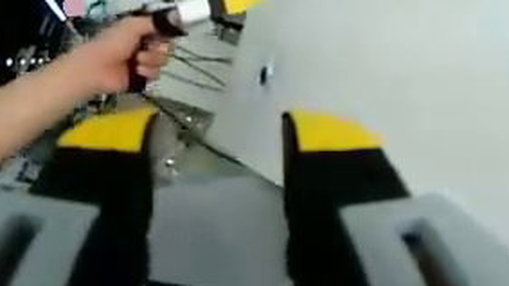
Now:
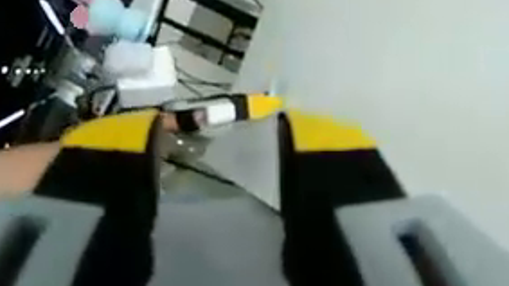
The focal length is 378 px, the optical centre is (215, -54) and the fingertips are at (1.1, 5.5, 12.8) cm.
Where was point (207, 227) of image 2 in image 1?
[212, 207]
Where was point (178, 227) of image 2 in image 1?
[183, 210]
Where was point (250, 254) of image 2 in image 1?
[257, 234]
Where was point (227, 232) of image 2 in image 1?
[232, 212]
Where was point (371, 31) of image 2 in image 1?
out of view
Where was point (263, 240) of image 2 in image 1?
[267, 217]
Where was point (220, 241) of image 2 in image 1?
[224, 220]
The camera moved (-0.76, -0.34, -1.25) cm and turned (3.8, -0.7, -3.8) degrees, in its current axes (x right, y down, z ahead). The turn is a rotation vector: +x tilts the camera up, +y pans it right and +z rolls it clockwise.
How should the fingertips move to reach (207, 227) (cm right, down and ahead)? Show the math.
Same point in image 1: (212, 207)
Lens distortion: too large to triangulate
Depth ≈ 28.8 cm
Right of the camera ≈ -0.7 cm
Down from the camera ≈ 27.0 cm
From the fingertips = (right, down, depth) - fingertips = (-0.7, 27.0, 28.8) - (1.1, 5.5, 12.8) = (-1.8, 21.5, 16.0) cm
Between the fingers? no
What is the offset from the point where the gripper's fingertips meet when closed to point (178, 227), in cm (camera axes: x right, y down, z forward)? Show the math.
Same point in image 1: (183, 210)
Lens distortion: too large to triangulate
Depth ≈ 28.4 cm
Right of the camera ≈ -3.5 cm
Down from the camera ≈ 26.7 cm
From the fingertips = (right, down, depth) - fingertips = (-3.5, 26.7, 28.4) - (1.1, 5.5, 12.8) = (-4.6, 21.2, 15.6) cm
Between the fingers? no
